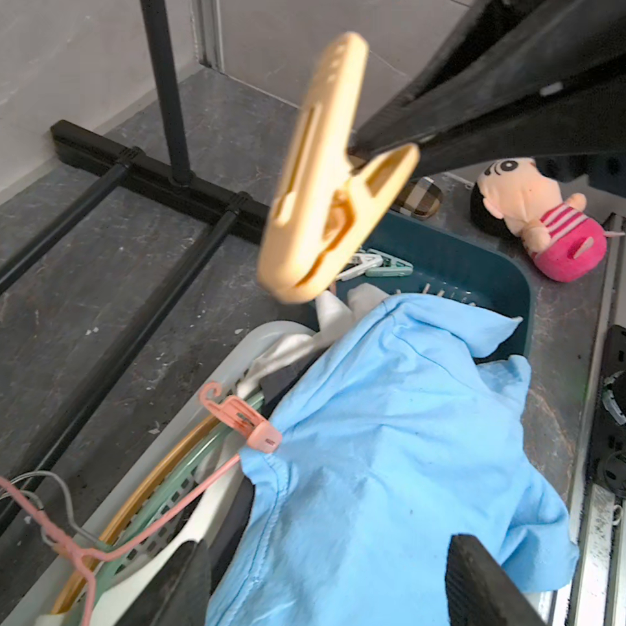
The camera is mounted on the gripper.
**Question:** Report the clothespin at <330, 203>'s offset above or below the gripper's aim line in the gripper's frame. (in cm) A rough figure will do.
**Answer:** up 7 centimeters

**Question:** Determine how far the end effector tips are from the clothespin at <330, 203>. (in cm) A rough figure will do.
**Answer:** 7 centimeters

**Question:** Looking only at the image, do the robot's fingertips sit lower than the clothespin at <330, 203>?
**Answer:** yes

